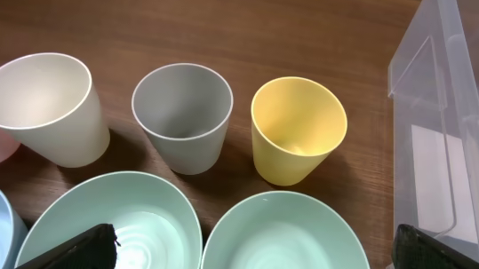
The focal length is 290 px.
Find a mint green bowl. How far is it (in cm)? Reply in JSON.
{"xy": [284, 250], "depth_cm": 24.9}
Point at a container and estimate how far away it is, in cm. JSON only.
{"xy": [464, 68], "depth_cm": 19.8}
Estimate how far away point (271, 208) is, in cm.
24.1
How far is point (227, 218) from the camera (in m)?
0.216
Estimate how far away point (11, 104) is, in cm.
23.3
